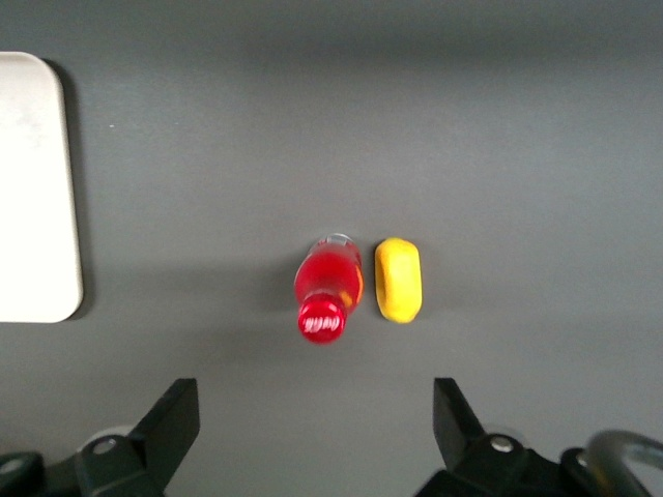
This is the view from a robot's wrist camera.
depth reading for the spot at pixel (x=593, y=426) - 430 millimeters
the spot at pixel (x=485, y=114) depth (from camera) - 380 millimeters
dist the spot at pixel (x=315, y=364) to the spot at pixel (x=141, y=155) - 279 millimeters
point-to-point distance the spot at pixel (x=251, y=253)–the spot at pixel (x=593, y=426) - 413 millimeters
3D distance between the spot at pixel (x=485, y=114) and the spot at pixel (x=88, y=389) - 511 millimeters
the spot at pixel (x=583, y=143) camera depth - 382 millimeters
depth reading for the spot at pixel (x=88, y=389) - 440 millimeters
